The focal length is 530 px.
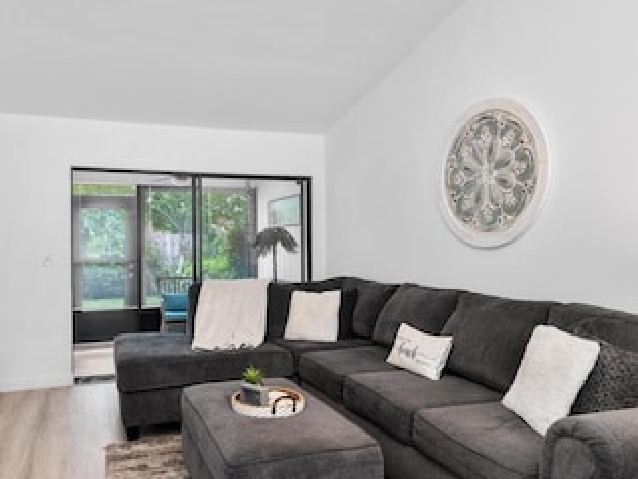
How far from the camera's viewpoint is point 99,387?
4445mm

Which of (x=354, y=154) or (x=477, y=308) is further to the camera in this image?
(x=354, y=154)

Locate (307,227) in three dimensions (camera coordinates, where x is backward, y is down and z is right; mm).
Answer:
(-5643, -125, -159)

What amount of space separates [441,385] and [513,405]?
0.50m

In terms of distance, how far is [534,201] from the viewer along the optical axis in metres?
3.22

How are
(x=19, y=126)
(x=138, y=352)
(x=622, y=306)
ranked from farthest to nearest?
(x=19, y=126), (x=138, y=352), (x=622, y=306)

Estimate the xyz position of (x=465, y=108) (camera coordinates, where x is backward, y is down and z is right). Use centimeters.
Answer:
(-372, -88, 95)

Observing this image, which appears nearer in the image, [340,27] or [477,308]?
[477,308]

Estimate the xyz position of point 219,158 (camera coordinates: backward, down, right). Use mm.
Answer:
(-5148, -796, -1021)

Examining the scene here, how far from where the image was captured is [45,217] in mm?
4389

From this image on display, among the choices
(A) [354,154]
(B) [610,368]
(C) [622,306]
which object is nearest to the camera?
(B) [610,368]

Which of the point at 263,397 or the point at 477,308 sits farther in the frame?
the point at 477,308

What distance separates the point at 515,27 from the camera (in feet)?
11.0

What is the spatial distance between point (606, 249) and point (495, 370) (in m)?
0.83

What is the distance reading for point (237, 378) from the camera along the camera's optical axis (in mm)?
3621

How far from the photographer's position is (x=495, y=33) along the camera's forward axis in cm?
349

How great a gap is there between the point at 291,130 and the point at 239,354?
103 inches

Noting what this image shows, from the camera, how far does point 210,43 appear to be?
376 cm

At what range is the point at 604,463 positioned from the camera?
5.45 feet

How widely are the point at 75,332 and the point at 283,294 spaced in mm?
2362

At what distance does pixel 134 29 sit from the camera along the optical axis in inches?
136

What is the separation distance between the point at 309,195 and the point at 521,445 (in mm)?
3884

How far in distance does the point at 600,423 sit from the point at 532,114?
79.0 inches
